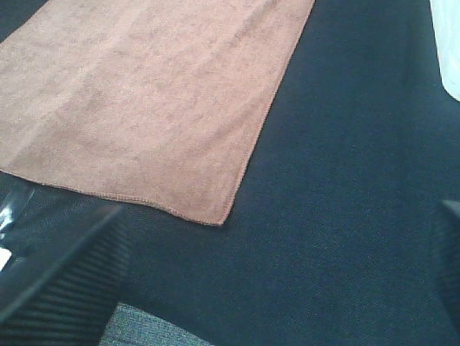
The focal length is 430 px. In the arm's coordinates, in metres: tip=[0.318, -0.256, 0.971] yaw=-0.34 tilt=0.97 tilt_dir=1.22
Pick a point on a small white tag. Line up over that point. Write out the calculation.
Small white tag: at (4, 254)
Spot straight below the gripper: below the picture
Error right in the picture ≈ -0.201 m
Error up in the picture ≈ 0.069 m
Picture right, in the arm's axes = (cos(yaw), sin(yaw)) = (cos(-0.34), sin(-0.34)) = (0.943, -0.333)
Picture up, in the arm's axes = (-sin(yaw), cos(yaw)) = (0.333, 0.943)
Move = error right · picture right + error up · picture up = -0.201 · (0.943, -0.333) + 0.069 · (0.333, 0.943) = (-0.167, 0.132) m
New position = tip + move = (0.318, -0.256) + (-0.167, 0.132) = (0.151, -0.124) m
Distance to move = √((-0.167)² + 0.132²) = 0.213 m
Lined up before moving (within 0.02 m)? 0.213 ≥ 0.02, so no
